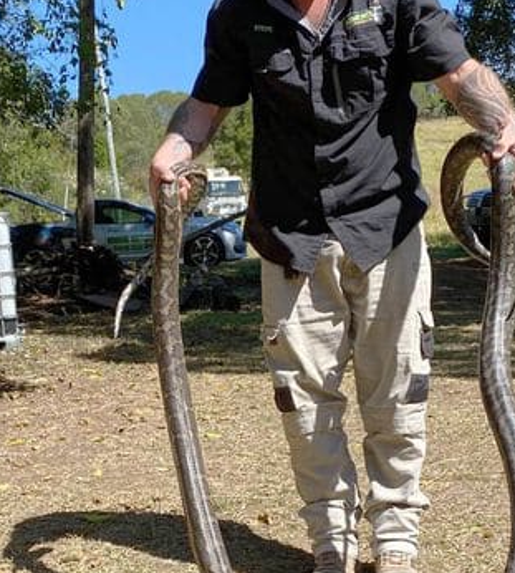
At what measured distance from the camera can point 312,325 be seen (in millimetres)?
4165

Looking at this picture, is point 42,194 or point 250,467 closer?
point 250,467

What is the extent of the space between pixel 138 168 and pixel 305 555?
66.2 metres

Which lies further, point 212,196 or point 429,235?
point 212,196

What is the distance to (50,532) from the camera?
17.7 ft

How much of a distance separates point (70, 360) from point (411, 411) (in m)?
8.42

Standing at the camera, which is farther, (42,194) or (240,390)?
(42,194)

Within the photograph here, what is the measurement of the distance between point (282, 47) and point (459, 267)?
60.1 ft

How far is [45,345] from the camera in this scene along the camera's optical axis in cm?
1341

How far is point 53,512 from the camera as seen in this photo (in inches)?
228

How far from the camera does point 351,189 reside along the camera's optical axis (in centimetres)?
403

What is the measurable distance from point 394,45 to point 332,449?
1.57 m

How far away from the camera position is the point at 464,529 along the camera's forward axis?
5.16 m

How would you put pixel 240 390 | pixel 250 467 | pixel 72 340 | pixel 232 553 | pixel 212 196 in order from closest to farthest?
pixel 232 553 → pixel 250 467 → pixel 240 390 → pixel 72 340 → pixel 212 196

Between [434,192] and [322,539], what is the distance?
4201 cm

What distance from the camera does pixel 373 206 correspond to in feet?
13.4

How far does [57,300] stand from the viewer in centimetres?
1791

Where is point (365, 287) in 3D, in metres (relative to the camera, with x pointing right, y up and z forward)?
(0.41, -0.01, 4.10)

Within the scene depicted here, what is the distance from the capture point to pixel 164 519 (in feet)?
18.3

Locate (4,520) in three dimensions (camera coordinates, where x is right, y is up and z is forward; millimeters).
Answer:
(-1370, -1265, 5669)

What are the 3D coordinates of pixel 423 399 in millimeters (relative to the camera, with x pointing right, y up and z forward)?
(652, -448, 4195)

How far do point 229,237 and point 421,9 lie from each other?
849 inches

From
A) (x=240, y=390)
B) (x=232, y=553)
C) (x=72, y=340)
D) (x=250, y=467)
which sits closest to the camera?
(x=232, y=553)
